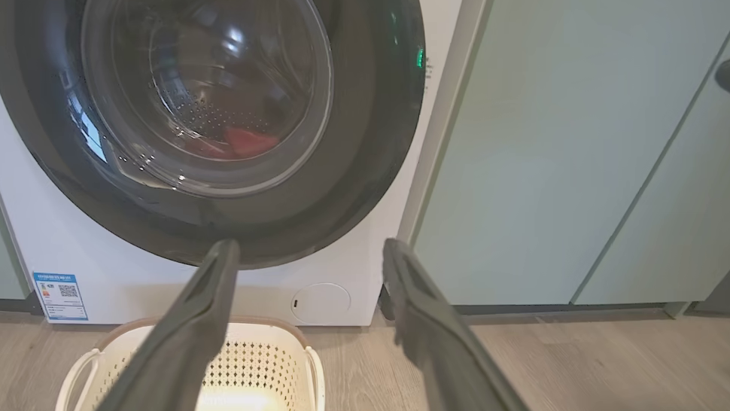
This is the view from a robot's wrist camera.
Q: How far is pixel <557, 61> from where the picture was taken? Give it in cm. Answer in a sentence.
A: Measured from the camera, pixel <557, 61> is 54.2 cm away.
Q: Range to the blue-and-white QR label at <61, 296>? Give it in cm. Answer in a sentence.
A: The camera is separated from the blue-and-white QR label at <61, 296> by 56.9 cm.
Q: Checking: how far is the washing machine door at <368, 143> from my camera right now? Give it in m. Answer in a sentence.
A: From the lens, the washing machine door at <368, 143> is about 0.490 m away.
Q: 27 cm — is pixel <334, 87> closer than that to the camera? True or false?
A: False
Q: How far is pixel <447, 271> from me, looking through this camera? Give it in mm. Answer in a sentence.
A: The range from the camera to pixel <447, 271> is 718 mm.
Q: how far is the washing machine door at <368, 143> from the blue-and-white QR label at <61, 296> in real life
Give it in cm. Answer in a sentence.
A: The distance of the blue-and-white QR label at <61, 296> from the washing machine door at <368, 143> is about 58.3 cm.
